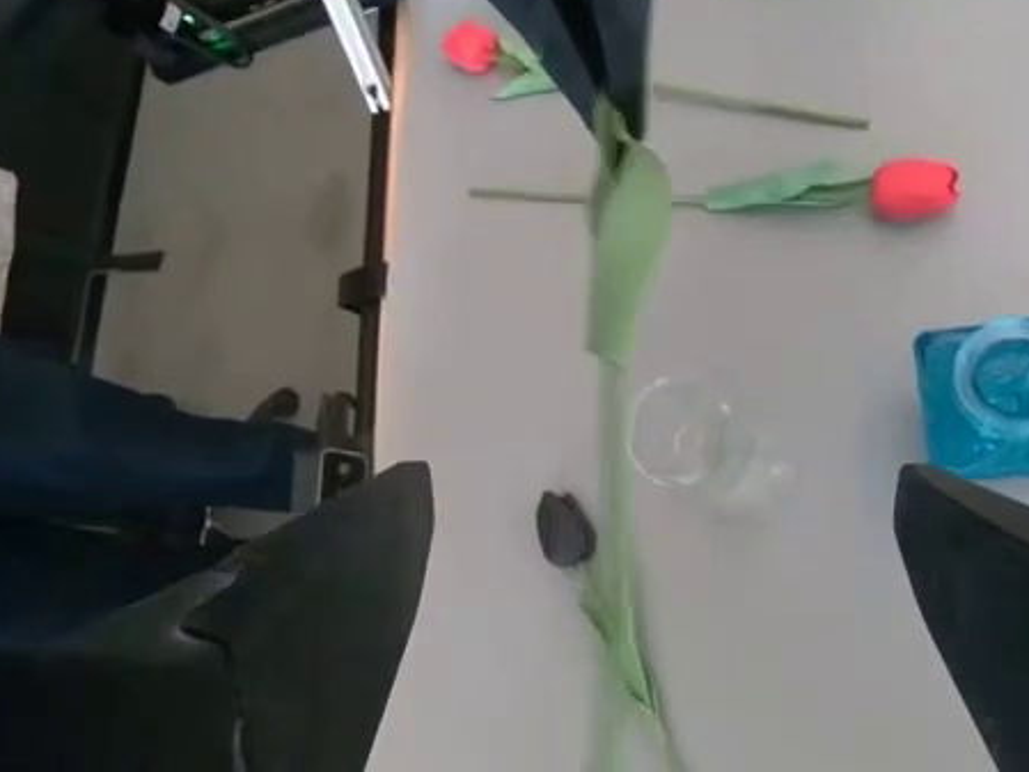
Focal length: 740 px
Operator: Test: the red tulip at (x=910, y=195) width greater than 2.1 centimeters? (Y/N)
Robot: Y
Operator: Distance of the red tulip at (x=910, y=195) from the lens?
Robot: 405 millimeters
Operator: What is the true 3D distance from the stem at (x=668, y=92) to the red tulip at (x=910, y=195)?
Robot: 189 millimeters
